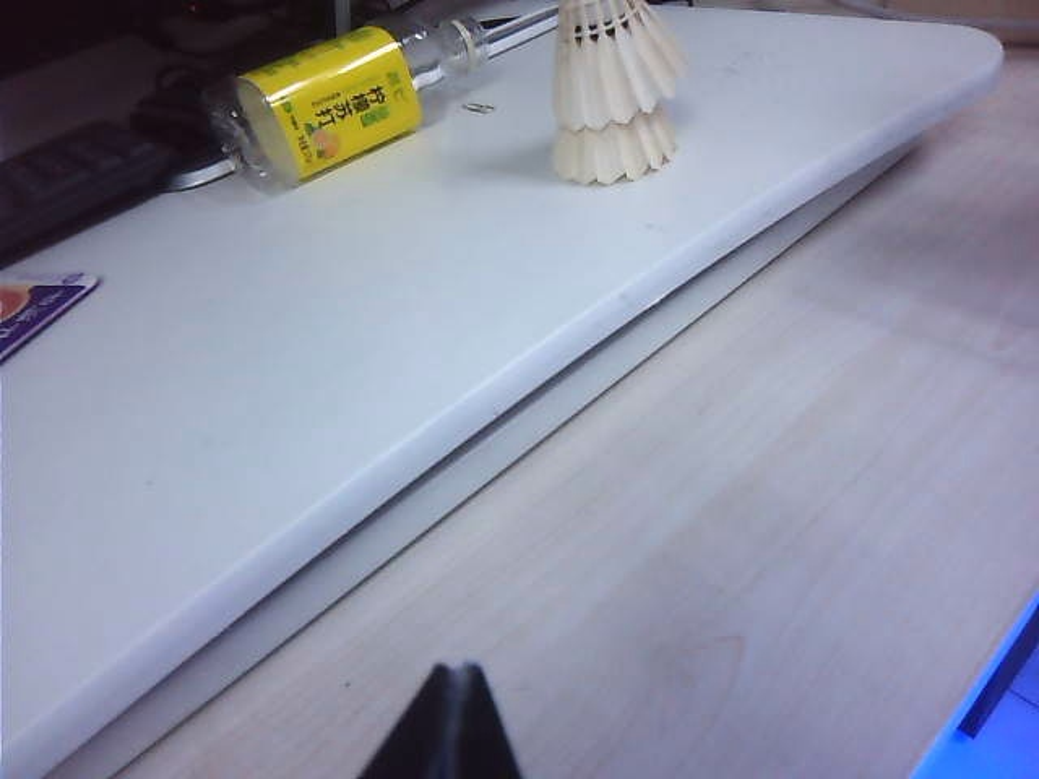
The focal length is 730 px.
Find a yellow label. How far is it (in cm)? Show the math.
Pixel: (341, 96)
Opposite edges: (280, 124), (407, 66)
Span in the image = √((407 − 280)² + (124 − 66)²) = 140 px
Actual span ≈ 8.1 cm
Depth = focal length × actual span / span in the image = 730 × 8.1 / 140 = 42.2 cm
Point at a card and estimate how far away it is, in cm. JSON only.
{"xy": [34, 301], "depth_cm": 36.0}
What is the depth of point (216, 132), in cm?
42.2
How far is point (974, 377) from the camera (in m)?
0.29
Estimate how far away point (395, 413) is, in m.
0.25
